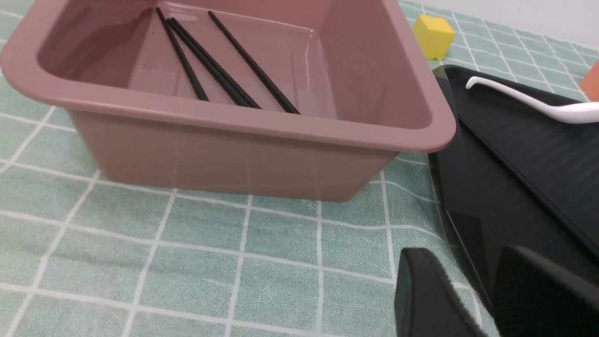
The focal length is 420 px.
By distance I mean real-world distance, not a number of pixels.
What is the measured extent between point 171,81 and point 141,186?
4.47 inches

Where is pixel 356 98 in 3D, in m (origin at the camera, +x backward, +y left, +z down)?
(-0.346, -0.045, -0.062)

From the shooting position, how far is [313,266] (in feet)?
0.83

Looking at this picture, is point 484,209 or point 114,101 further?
point 484,209

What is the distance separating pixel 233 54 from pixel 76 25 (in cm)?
16.8

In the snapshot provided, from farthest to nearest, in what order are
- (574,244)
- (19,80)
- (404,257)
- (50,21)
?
(574,244) → (50,21) → (19,80) → (404,257)

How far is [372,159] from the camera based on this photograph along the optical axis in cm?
24.1

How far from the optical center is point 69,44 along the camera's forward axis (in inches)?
8.91

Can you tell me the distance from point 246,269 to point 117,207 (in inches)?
3.31

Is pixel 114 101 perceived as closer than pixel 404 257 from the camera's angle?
No

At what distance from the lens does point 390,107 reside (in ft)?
0.95

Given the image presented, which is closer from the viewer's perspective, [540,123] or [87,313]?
[87,313]

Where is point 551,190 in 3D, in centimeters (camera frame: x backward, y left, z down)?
(-36.4, -21.4, 1.4)

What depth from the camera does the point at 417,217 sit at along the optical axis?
0.30 metres

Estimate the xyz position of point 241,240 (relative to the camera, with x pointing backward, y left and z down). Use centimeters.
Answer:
(-25.2, 3.6, 4.0)

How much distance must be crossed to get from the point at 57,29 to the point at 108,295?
13.5cm

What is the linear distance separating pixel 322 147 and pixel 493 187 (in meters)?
0.19

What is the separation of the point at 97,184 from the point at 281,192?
111 mm

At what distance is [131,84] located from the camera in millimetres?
325

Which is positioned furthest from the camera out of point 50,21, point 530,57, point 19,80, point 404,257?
point 530,57

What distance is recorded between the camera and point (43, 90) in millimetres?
176

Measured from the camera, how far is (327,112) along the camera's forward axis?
0.36m

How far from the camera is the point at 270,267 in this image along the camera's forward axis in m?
0.24
